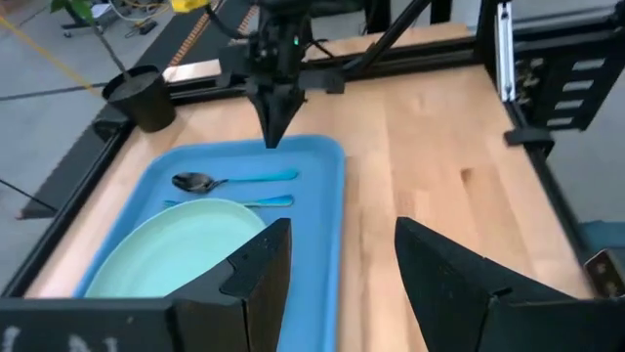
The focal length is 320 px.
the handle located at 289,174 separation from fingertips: 38.8 cm
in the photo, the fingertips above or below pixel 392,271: above
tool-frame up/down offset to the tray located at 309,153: down: 8.2 cm
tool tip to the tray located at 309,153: 41.4 cm
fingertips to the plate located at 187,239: 39.7 cm
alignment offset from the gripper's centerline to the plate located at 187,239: left: 19.3 cm; down: 17.9 cm
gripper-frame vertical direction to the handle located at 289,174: down
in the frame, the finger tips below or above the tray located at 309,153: below
